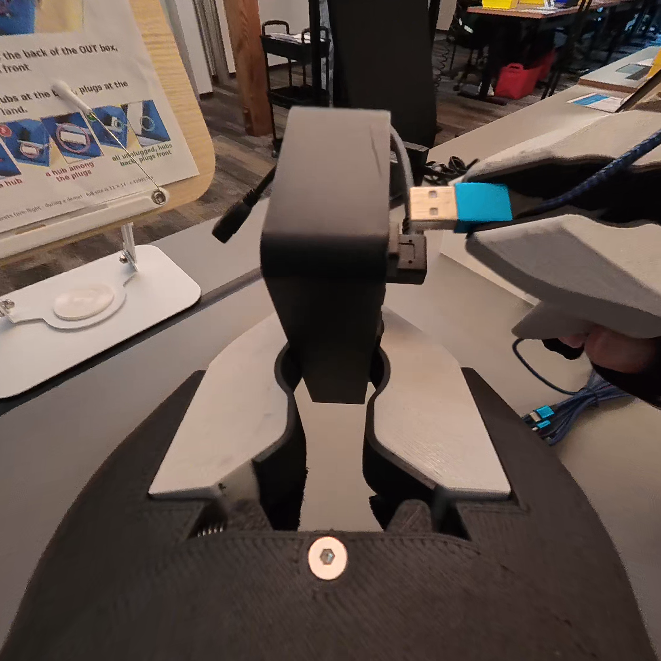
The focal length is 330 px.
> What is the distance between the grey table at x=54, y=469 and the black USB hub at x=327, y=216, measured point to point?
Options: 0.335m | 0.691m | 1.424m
0.335m
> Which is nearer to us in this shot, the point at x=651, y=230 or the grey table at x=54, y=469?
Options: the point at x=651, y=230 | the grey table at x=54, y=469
the point at x=651, y=230
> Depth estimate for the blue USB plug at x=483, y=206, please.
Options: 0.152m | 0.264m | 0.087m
0.087m
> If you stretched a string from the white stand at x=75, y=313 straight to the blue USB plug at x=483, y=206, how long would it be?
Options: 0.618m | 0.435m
0.435m
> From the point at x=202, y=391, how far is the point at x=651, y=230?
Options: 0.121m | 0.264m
0.121m
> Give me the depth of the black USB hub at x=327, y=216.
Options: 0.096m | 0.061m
0.061m
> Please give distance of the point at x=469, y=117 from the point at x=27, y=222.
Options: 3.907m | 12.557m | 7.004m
3.907m
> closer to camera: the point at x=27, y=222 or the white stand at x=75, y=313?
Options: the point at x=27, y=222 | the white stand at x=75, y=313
the point at x=27, y=222
